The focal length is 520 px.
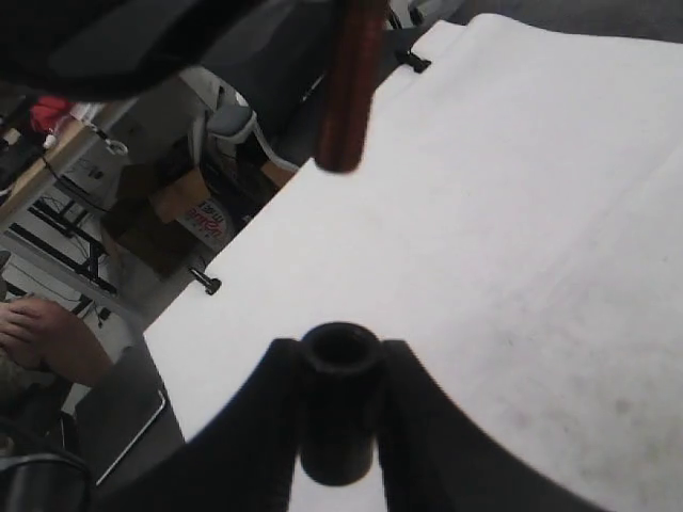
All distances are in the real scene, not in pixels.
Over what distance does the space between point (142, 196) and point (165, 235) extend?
0.18 m

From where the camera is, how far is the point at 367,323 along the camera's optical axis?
1.622 feet

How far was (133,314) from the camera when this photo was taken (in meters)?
2.06

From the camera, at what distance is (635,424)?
1.067ft

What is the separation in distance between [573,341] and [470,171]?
0.711 ft

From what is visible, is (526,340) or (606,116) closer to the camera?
(526,340)

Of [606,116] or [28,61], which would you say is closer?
[28,61]

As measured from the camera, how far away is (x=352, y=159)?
9.4 centimetres

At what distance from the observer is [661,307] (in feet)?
1.17

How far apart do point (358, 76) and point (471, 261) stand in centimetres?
40.3

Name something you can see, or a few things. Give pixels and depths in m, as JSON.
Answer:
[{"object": "held sleeve", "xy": [338, 412], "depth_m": 0.107}]

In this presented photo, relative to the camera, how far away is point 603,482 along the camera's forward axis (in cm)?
31.6

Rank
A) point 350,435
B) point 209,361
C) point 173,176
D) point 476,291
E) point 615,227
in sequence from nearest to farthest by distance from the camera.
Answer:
point 350,435 < point 615,227 < point 476,291 < point 209,361 < point 173,176

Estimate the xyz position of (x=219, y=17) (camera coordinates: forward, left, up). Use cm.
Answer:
(10.1, 2.4, 4.1)

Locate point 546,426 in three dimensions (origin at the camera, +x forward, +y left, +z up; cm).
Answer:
(35.3, -13.5, -12.8)

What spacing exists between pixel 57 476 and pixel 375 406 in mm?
408

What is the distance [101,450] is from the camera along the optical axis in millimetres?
597

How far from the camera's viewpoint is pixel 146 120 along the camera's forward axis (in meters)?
2.47
